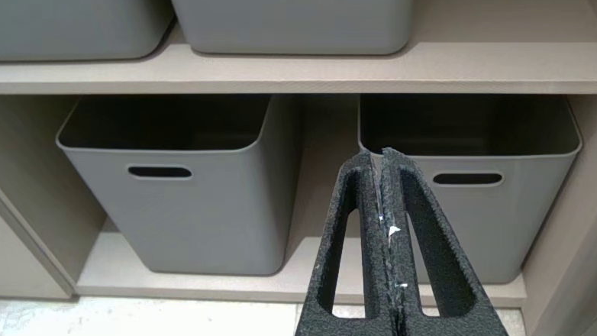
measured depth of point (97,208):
89.7 cm.
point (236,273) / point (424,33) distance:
48.5 cm.
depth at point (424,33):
52.8 cm.
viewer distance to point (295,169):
88.9 cm.
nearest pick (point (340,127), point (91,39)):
Point (91,39).
